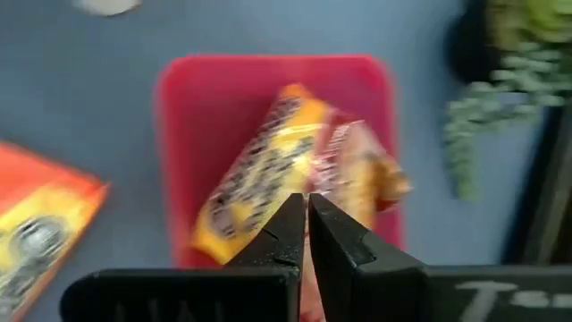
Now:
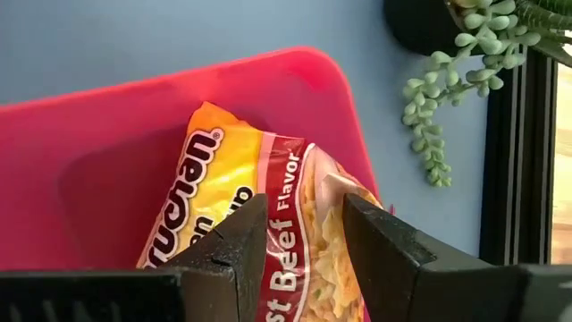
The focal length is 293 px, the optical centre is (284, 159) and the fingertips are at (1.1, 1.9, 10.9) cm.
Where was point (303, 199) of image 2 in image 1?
[343, 150]
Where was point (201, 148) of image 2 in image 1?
[283, 108]
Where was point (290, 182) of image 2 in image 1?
[339, 140]
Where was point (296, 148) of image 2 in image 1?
[347, 120]
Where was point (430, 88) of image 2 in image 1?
[469, 112]
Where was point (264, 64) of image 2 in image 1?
[338, 59]
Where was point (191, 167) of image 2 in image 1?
[273, 119]
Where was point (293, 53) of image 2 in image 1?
[359, 58]
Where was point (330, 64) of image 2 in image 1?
[380, 68]
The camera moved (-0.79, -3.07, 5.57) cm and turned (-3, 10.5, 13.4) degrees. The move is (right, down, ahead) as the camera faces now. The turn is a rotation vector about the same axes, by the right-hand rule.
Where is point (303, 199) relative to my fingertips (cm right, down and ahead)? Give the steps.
Same point in image 1: (343, 150)
Lens distortion: small
With the camera's turn undone = (343, 150) rotated by (3, -10.5, -13.4) degrees = (284, 128)
Disparity in y = 128 - 199 = -71 px
Pixels from centre = 128 - 159 = -31 px
Depth = (focal length * move down - pixels from centre * move ahead) / disparity = (293 * (-3.07) - (-31) * 5.57) / (-71) = (-899.51 - (-172.67)) / (-71) = -726.84 / (-71) = 10.2 cm
Right of the camera = (x - centre x) * depth / focal length = (303 - 284) * 10.2 / 293 = 0.7 cm
Down from the camera = (y - centre y) * depth / focal length = (199 - 159) * 10.2 / 293 = 1.4 cm
From the fingertips = (right, down, depth) - fingertips = (0.7, 1.4, 10.2) - (1.1, 1.9, 10.9) = (-0.4, -0.5, -0.7) cm
If I closed now, would that point be between the fingertips? yes
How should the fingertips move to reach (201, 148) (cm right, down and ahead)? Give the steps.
Same point in image 1: (283, 108)
Lens distortion: small
With the camera's turn undone = (283, 108) rotated by (3, -10.5, -13.4) degrees = (215, 99)
Disparity in y = 99 - 148 = -49 px
Pixels from centre = 99 - 159 = -60 px
Depth = (focal length * move down - pixels from centre * move ahead) / disparity = (293 * (-3.07) - (-60) * 5.57) / (-49) = (-899.51 - (-334.2)) / (-49) = -565.31 / (-49) = 11.5 cm
Right of the camera = (x - centre x) * depth / focal length = (201 - 284) * 11.5 / 293 = -3.3 cm
Down from the camera = (y - centre y) * depth / focal length = (148 - 159) * 11.5 / 293 = -0.4 cm
From the fingertips = (right, down, depth) - fingertips = (-3.3, -0.4, 11.5) - (1.1, 1.9, 10.9) = (-4.4, -2.3, 0.6) cm
If I closed now, would that point be between the fingertips? no
